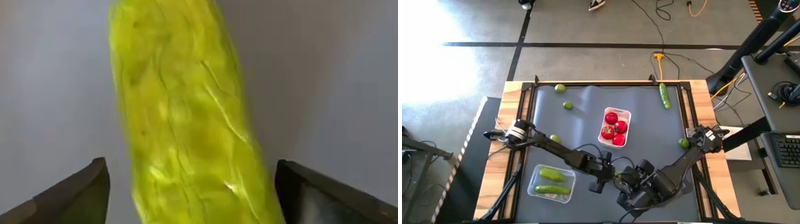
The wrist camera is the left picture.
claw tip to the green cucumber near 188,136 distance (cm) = 2.2
